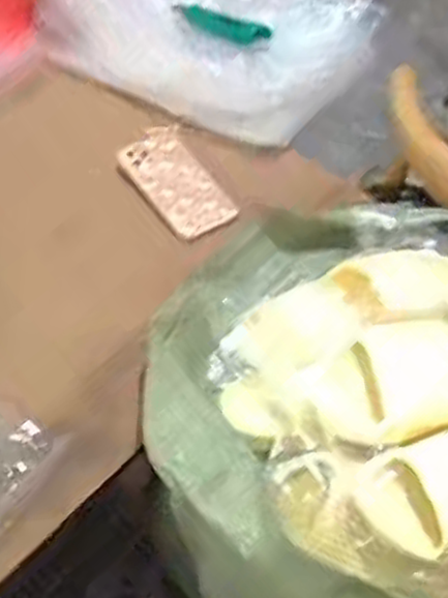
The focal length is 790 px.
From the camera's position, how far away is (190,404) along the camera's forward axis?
666 millimetres

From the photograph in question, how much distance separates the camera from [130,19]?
976 mm

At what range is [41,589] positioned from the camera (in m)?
1.176

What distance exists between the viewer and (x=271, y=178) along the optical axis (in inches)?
37.06

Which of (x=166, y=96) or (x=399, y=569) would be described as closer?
(x=399, y=569)

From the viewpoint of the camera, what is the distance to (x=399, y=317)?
0.765 m

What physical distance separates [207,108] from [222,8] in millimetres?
224

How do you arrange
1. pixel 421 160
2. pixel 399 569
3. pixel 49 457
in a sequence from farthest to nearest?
pixel 421 160 → pixel 49 457 → pixel 399 569

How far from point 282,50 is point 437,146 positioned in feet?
0.856

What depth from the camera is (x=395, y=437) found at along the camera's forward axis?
69.1cm

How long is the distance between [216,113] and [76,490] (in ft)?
1.586

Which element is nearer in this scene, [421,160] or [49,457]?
[49,457]

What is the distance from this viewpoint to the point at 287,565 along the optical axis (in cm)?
57.3

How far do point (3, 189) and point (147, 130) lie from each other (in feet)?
0.620

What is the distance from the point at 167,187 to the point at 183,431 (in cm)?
35.1

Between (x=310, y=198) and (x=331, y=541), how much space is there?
43.2 centimetres

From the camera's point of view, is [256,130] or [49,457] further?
[256,130]

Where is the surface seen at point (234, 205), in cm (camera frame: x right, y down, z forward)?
(1.1, -10.7, 91.8)

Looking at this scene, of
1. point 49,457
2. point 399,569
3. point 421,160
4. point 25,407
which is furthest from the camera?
point 421,160

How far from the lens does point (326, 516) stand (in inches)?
25.07

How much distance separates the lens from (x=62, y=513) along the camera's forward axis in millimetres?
707

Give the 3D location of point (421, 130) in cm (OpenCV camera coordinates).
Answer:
(21.8, -18.5, 90.7)

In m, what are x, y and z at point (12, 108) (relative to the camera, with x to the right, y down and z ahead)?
(-0.269, -0.243, 1.008)
